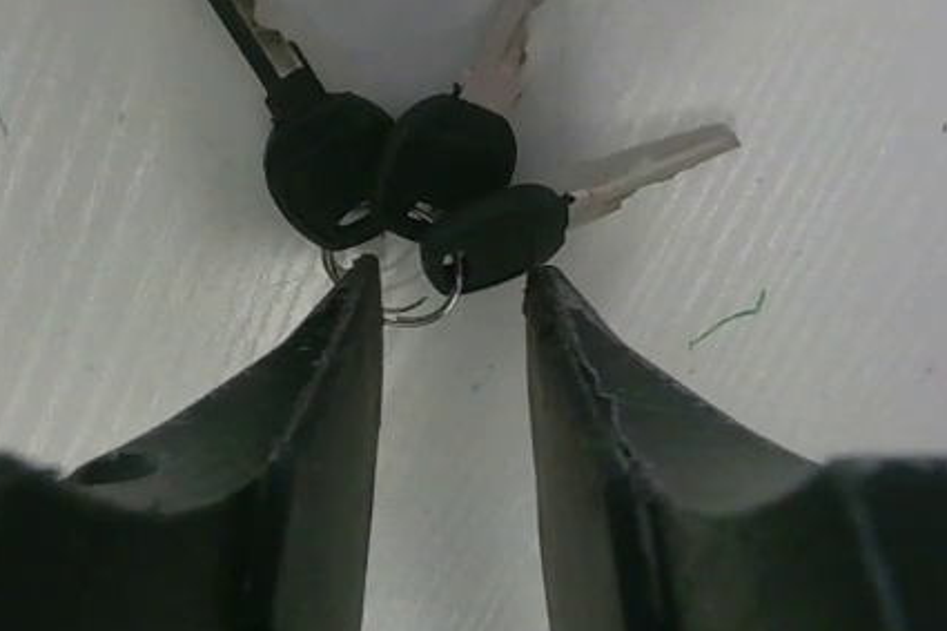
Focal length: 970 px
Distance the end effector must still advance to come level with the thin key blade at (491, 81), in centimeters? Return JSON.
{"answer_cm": 2.5}
